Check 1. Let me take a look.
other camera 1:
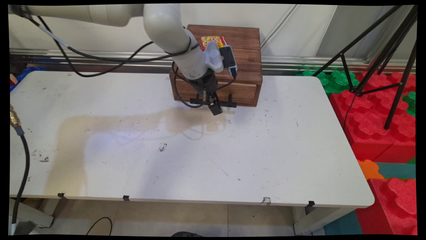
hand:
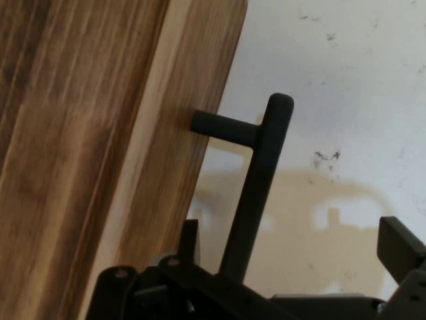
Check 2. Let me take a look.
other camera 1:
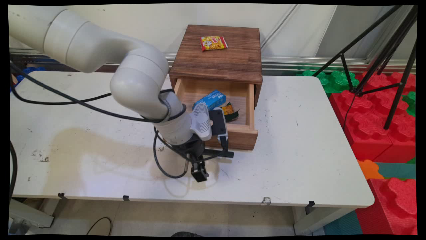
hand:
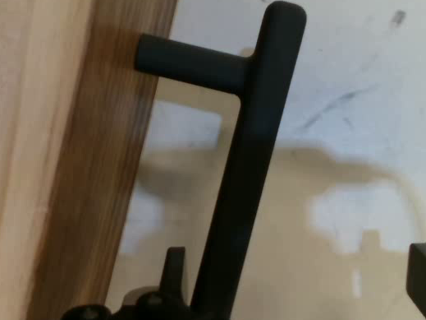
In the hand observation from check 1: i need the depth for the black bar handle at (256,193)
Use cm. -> roughly 23.3 centimetres
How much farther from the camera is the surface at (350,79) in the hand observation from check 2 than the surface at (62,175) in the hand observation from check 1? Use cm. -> 6.3 centimetres
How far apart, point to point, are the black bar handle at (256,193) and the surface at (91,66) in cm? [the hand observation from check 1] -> roughly 11.4 centimetres
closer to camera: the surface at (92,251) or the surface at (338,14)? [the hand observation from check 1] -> the surface at (92,251)
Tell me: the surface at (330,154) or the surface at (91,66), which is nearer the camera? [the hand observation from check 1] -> the surface at (91,66)
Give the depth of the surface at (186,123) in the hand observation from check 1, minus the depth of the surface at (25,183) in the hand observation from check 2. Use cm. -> 11.8 centimetres
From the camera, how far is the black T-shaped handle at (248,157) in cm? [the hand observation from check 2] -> roughly 17.1 centimetres
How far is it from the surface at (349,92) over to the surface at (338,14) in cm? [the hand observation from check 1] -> roughly 5.9 centimetres
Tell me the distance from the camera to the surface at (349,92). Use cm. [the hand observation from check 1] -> roughly 29.4 centimetres
